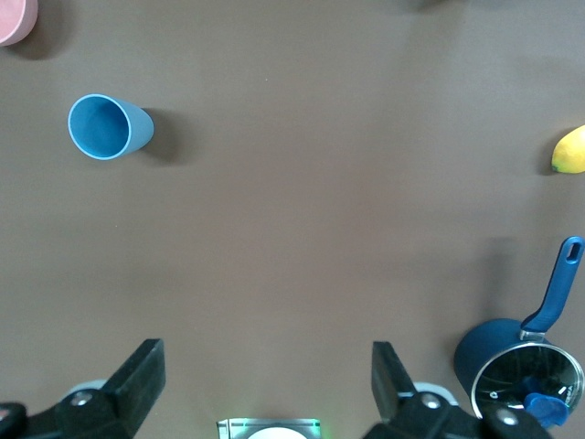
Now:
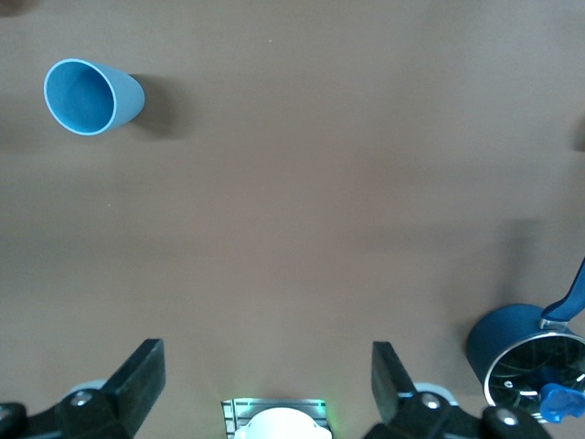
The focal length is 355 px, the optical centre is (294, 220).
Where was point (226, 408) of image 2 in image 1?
[221, 429]
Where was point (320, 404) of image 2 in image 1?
[314, 424]
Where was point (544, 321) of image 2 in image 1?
[523, 332]
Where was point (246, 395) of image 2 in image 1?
[241, 415]
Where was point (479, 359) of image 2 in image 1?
[466, 372]
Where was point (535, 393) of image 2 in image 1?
[520, 404]
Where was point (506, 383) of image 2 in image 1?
[492, 394]
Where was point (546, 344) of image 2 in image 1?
[526, 354]
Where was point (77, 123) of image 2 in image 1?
[94, 149]
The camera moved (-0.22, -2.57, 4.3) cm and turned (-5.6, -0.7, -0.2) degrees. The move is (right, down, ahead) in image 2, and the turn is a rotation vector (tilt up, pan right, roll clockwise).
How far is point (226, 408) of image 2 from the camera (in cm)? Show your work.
In image 1: (221, 429)
Lens distortion: small
Corrected for the turn = (221, 429) rotated by (5.6, 0.7, 0.2) degrees = (228, 384)
Disparity in y = 384 - 408 = -24 px
Pixels from centre = 384 - 220 = 164 px
Depth = (focal length * move down - pixels from centre * move ahead) / disparity = (355 * (-2.57) - 164 * 4.3) / (-24) = (-912.35 - 705.2) / (-24) = -1617.55 / (-24) = 67.4 cm
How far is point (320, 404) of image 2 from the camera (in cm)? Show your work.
In image 1: (314, 424)
Lens distortion: small
Corrected for the turn = (314, 424) rotated by (5.6, 0.7, 0.2) degrees = (317, 380)
Disparity in y = 380 - 404 = -24 px
Pixels from centre = 380 - 220 = 160 px
Depth = (focal length * move down - pixels from centre * move ahead) / disparity = (355 * (-2.57) - 160 * 4.3) / (-24) = (-912.35 - 688) / (-24) = -1600.35 / (-24) = 66.7 cm
